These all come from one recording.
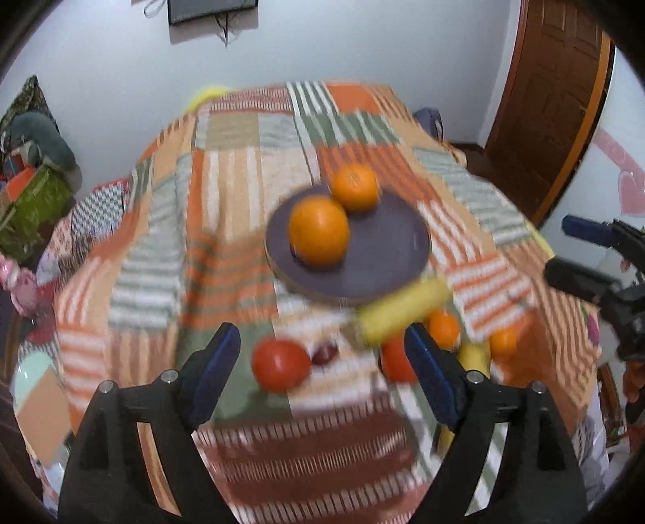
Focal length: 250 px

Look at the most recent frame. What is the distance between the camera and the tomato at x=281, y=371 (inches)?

6.5 inches

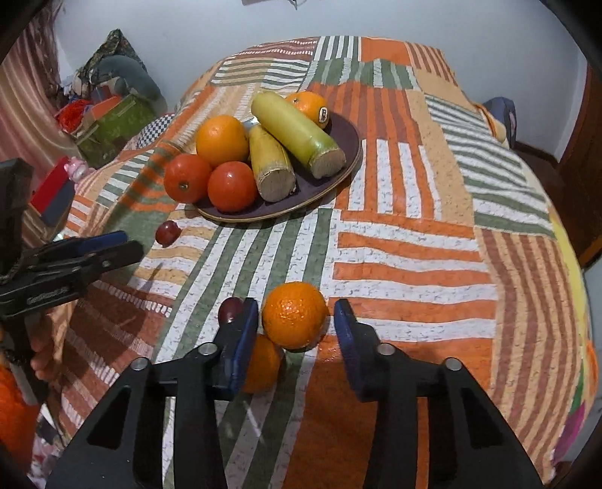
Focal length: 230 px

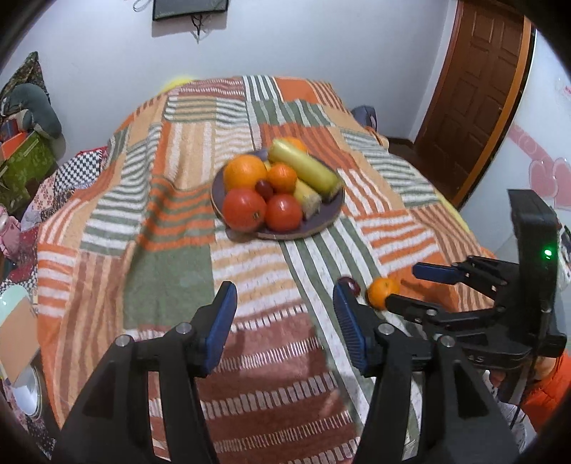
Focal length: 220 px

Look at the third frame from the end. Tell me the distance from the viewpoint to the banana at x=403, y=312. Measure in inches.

7.8 inches

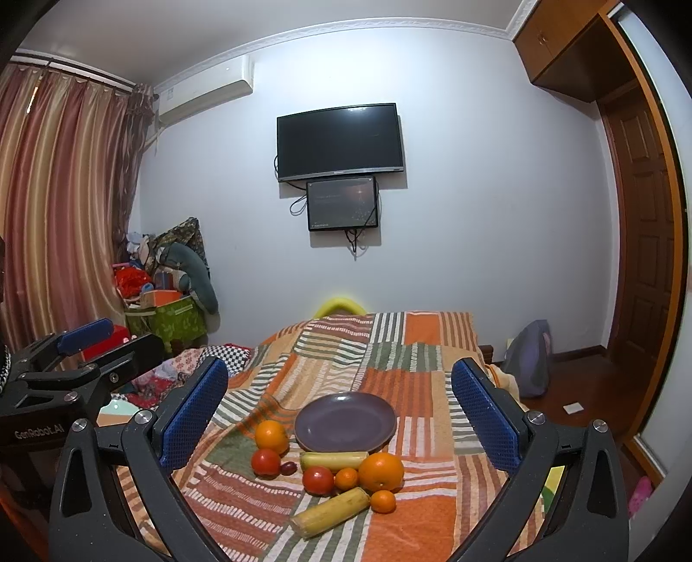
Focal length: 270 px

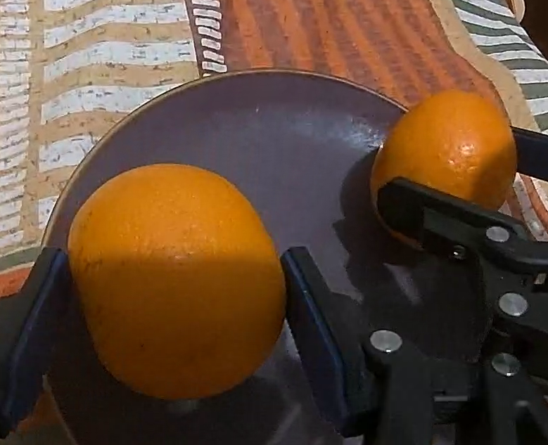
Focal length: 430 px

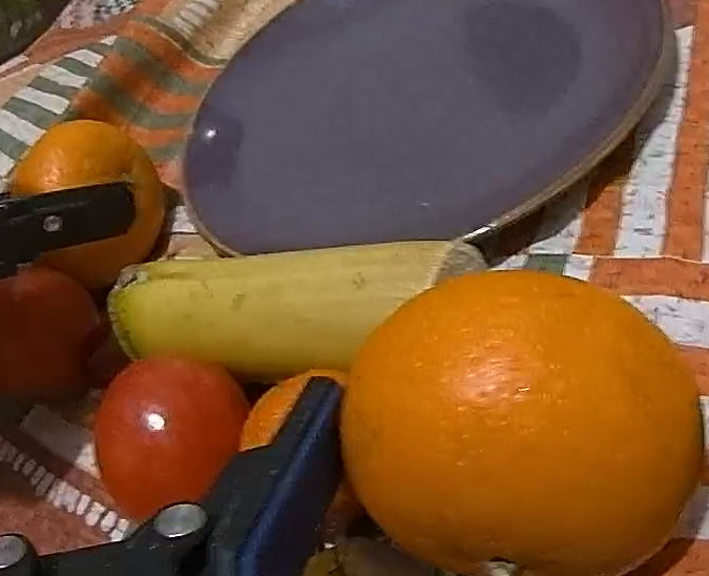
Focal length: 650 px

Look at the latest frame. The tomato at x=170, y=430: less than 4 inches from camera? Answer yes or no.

no

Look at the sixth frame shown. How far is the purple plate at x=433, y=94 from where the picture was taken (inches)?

9.2 inches

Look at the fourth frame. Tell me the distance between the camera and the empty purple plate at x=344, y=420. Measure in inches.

18.7 inches

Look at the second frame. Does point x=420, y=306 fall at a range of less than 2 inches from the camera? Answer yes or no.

no

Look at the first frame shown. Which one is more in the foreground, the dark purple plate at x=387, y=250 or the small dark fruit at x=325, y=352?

the small dark fruit

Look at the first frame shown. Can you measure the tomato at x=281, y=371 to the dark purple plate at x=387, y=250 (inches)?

7.1 inches

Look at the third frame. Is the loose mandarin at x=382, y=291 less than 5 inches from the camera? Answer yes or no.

no

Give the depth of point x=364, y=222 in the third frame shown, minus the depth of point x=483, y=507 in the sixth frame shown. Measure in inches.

7.8 inches

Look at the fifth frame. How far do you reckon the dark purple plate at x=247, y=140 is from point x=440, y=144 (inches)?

3.0 inches

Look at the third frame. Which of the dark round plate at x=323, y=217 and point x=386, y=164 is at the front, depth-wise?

the dark round plate at x=323, y=217

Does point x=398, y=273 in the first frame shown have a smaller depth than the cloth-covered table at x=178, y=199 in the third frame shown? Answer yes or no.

yes

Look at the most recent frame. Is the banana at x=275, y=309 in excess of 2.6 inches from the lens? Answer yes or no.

yes

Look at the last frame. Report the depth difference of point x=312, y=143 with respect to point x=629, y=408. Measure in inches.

6.0 inches

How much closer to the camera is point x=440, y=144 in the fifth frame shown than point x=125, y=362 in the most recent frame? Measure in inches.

3.0 inches

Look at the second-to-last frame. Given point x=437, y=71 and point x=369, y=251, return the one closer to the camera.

point x=369, y=251

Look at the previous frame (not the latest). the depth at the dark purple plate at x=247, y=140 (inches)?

6.7 inches

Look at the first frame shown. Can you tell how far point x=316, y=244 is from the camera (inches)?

9.2 inches

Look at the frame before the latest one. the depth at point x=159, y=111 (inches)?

6.4 inches

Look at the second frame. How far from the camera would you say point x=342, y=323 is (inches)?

3.9 inches

